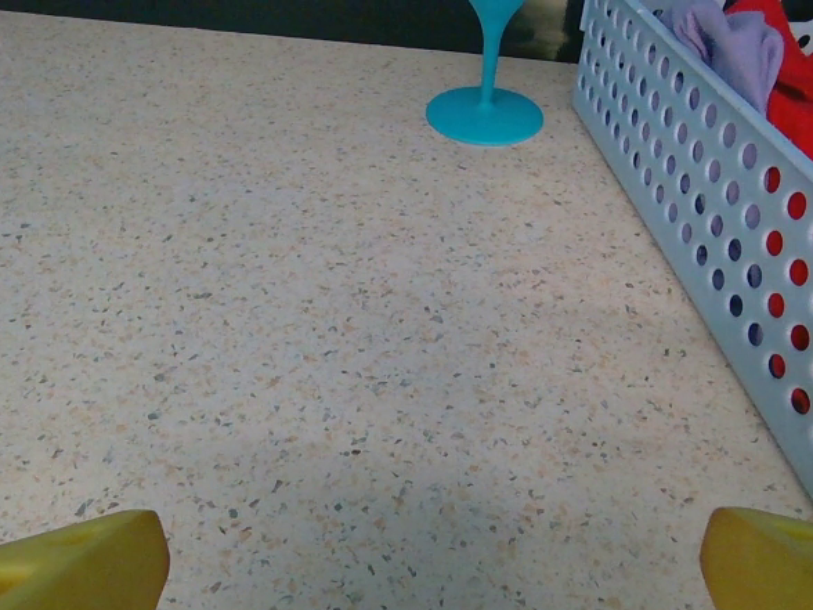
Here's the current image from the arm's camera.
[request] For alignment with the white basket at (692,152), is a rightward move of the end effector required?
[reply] Yes
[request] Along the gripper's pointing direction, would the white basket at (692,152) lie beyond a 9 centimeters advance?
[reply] Yes
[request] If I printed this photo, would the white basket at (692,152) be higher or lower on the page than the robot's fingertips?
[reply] Higher
